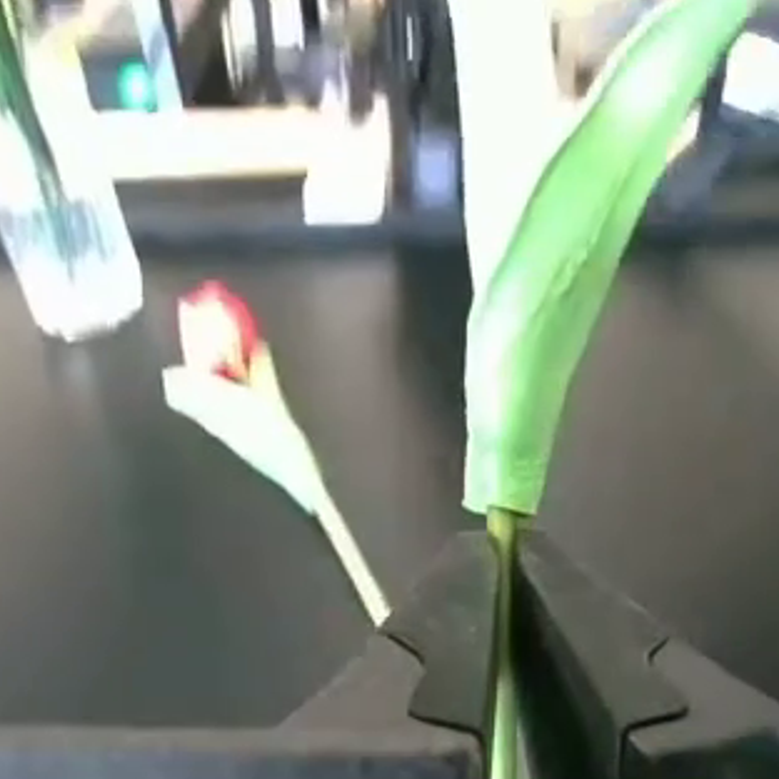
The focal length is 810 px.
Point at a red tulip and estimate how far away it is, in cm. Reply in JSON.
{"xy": [218, 330], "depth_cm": 41.5}
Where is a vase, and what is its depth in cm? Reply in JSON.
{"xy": [63, 225], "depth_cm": 41.4}
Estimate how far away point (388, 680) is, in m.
0.065
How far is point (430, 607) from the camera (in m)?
0.080
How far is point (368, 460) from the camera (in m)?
0.378
